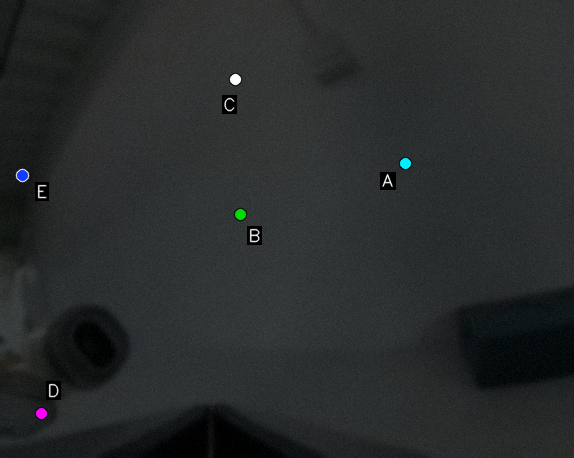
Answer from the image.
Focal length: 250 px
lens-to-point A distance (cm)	46
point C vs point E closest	point C
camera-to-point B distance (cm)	60
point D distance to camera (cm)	9
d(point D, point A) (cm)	59
